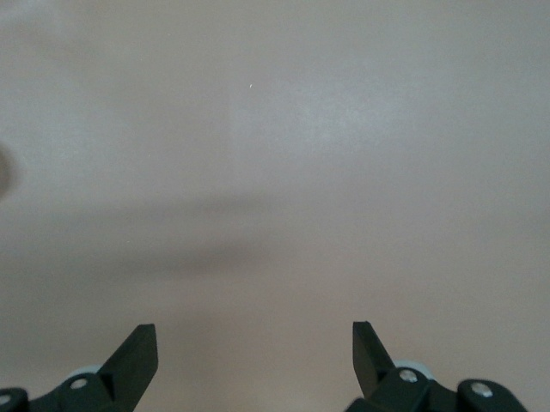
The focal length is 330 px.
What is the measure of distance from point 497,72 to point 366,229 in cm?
35.4

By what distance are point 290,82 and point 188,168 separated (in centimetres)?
23.8

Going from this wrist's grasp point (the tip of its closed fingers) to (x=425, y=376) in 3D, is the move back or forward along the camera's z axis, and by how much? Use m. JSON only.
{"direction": "back", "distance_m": 0.061}

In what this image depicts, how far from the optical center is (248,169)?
0.607 metres

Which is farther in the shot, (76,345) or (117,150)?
(76,345)

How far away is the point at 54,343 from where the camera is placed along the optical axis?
66.2 cm

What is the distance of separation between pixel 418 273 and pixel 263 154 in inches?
14.53

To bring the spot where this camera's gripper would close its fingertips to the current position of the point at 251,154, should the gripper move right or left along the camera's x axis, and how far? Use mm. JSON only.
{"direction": "left", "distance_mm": 36}

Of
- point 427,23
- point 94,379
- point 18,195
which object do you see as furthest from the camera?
point 18,195

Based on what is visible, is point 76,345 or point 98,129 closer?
point 98,129

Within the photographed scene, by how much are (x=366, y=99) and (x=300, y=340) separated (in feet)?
1.540

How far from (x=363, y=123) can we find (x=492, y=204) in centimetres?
28.5

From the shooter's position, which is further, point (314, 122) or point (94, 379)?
point (314, 122)

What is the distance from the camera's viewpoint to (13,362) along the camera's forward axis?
67.0 centimetres

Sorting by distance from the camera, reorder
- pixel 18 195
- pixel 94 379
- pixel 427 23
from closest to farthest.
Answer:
pixel 94 379 → pixel 427 23 → pixel 18 195

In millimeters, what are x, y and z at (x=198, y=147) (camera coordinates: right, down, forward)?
(-143, -109, 602)

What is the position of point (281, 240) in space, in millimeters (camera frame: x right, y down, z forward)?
(8, 63, 628)

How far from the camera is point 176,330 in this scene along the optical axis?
2.138 feet

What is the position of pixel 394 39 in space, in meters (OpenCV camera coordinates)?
(0.202, -0.290, 0.567)

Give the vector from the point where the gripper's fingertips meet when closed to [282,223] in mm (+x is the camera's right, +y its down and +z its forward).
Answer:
(20, -29, 459)

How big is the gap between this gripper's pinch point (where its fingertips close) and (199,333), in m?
0.542

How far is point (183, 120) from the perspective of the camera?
0.595 metres

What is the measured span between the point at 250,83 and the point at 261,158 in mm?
132

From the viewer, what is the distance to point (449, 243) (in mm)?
621

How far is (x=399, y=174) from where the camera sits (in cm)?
60.5

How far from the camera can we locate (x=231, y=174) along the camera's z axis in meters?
0.609

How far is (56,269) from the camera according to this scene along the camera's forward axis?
2.105ft
